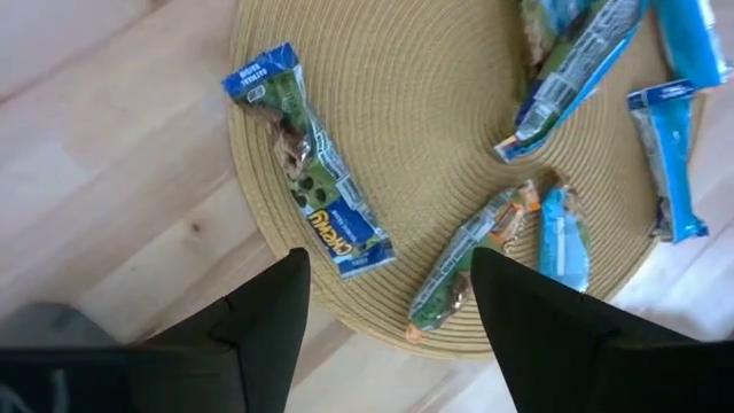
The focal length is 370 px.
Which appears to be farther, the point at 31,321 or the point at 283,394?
the point at 31,321

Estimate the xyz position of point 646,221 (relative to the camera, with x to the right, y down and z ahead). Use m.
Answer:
(0.235, 0.016, 0.307)

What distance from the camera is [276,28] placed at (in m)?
0.201

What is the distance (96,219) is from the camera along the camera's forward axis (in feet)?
0.633

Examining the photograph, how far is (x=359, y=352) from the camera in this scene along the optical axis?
253mm

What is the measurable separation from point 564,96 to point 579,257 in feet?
0.374

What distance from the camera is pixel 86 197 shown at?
0.623 feet

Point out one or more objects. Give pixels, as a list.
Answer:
- brown-and-orange bar (465,258)

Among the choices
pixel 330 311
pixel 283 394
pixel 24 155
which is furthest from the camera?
pixel 330 311

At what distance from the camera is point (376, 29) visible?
0.218m

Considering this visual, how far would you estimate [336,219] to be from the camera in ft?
0.696

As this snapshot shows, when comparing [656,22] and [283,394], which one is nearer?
[283,394]

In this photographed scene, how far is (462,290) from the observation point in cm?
24.0

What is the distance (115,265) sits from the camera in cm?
20.0

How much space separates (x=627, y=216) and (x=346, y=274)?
0.238 meters

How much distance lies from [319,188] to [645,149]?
262 millimetres

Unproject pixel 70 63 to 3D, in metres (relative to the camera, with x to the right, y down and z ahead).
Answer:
(-0.142, -0.067, 0.178)

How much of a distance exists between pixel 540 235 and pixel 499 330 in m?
0.201
